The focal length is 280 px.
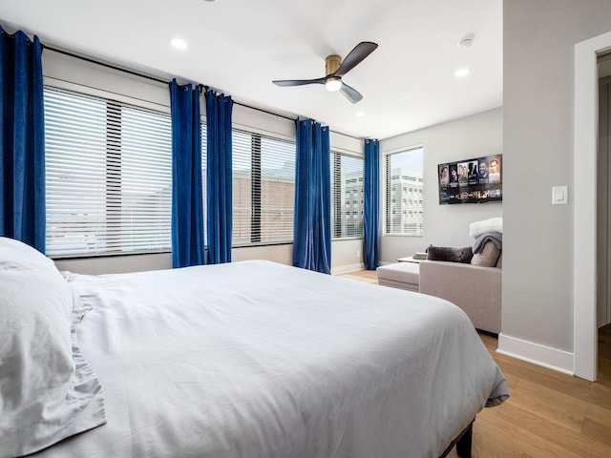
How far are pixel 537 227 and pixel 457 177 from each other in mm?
3010

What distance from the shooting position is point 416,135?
5363 mm

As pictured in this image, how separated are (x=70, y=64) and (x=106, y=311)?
3001 millimetres

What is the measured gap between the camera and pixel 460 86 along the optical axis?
356 cm

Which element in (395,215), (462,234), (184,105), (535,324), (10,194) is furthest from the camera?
(395,215)

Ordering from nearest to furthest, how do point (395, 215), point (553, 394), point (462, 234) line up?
1. point (553, 394)
2. point (462, 234)
3. point (395, 215)

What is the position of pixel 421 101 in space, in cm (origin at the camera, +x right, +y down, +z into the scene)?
(169, -186, 400)

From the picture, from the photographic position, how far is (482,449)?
1.27 meters

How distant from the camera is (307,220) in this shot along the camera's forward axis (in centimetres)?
457

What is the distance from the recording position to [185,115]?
10.9 ft

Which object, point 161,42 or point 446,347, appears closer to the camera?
point 446,347

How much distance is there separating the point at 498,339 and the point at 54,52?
4791 millimetres

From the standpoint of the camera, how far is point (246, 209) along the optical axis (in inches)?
163

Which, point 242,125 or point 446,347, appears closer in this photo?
point 446,347

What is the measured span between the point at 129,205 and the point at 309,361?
126 inches

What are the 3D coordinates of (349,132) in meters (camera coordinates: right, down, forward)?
(0.87, -1.91, 5.41)

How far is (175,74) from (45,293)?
320cm

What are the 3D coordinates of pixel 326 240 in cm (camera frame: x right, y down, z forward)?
(38, 21, 491)

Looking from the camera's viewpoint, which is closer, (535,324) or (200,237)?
(535,324)

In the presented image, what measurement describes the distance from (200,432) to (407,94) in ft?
13.9

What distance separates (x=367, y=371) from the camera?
0.77 meters

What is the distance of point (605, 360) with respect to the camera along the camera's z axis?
81.0 inches

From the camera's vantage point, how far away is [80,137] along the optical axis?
285 cm
